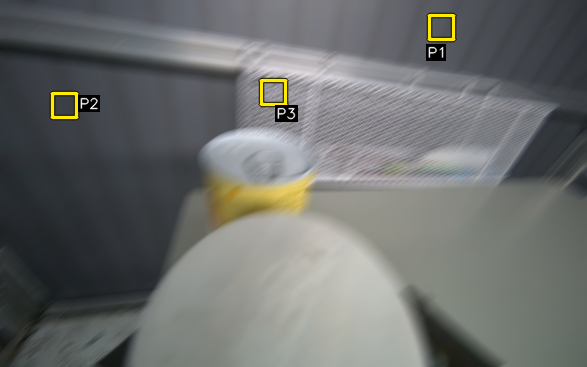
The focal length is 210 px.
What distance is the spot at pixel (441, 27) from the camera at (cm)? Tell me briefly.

I'd estimate 29.9 centimeters.

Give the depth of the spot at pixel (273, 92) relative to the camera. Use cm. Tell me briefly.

18.2 centimeters, roughly.

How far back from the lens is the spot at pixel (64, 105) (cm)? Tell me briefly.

26.0 centimeters, roughly.

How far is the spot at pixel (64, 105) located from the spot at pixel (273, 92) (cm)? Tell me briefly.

roughly 28.3 centimeters

